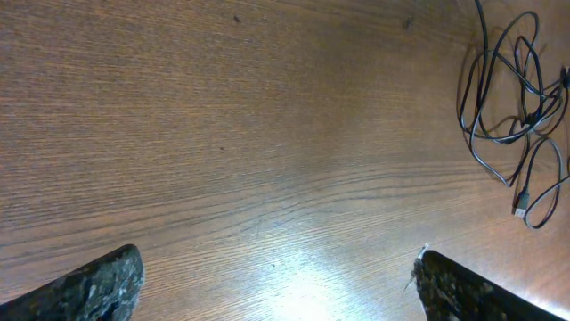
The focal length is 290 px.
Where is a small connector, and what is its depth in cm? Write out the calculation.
Location: (521, 206)
Edge pixels: (518, 217), (526, 188)
Span in the image = sqrt((526 - 518)^2 + (217 - 188)^2) = 30 px
True span ≈ 4.9 cm
Depth = focal length * true span / span in the image = 290 * 4.9 / 30 = 47.4 cm
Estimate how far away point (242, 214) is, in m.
0.22
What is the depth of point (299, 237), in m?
0.25
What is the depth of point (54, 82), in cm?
15.7
